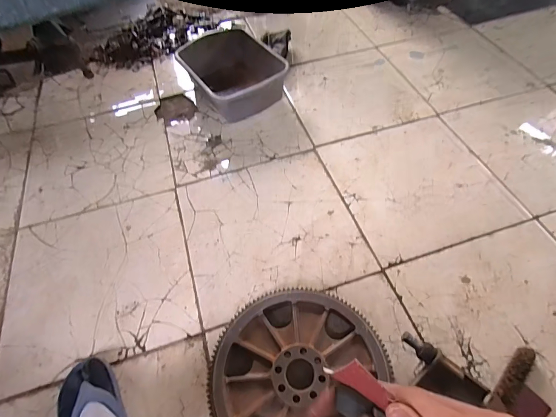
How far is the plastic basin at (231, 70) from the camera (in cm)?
111.0
